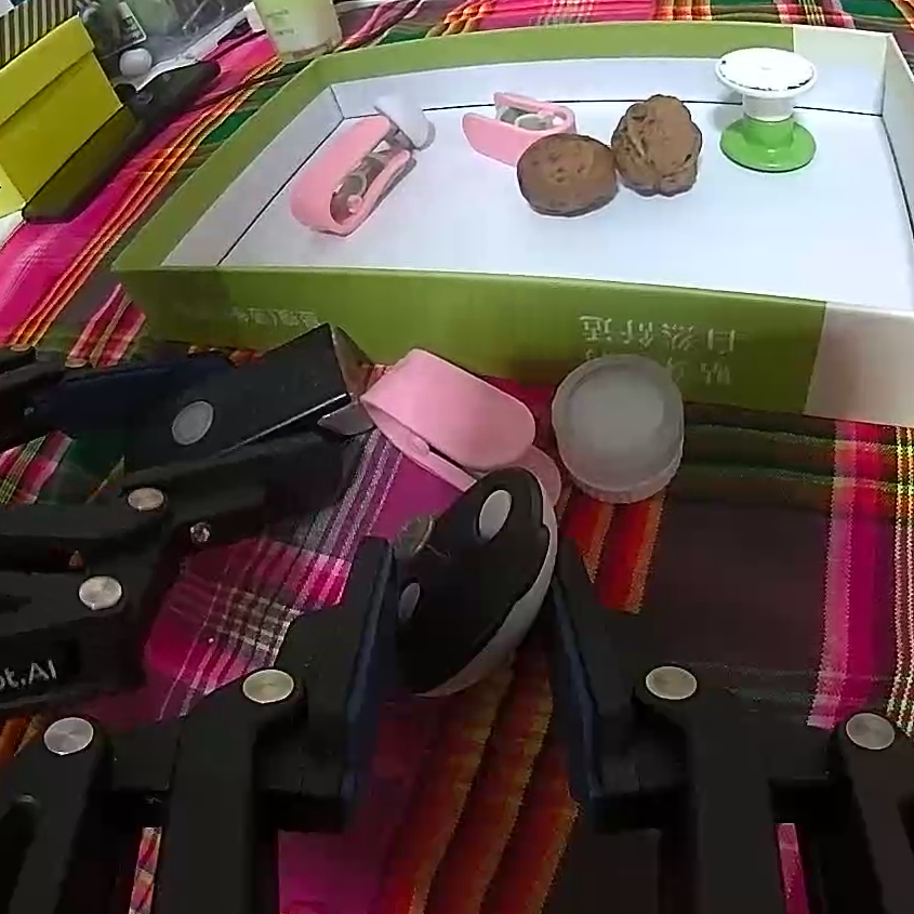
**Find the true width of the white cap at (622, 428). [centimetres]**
2.6 cm

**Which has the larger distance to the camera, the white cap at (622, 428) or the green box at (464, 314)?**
the green box

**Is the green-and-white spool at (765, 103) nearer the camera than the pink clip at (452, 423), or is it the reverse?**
the pink clip

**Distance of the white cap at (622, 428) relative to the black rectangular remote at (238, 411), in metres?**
0.091 m

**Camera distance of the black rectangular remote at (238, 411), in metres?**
0.157 m

